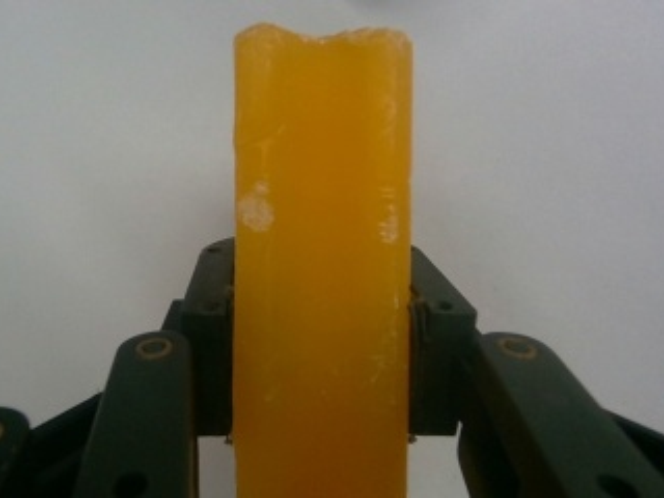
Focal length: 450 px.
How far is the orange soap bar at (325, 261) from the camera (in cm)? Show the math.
Real span: about 3.1 cm
Endpoints: (236, 261), (410, 262)
Span in pixels = sqrt((410 - 236)^2 + (262 - 261)^2) = 174 px
Distance = focal length * real span / span in pixels = 450 * 3.1 / 174 = 8.0 cm
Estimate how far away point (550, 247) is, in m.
0.19
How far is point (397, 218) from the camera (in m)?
0.08
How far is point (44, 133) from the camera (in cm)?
19.6
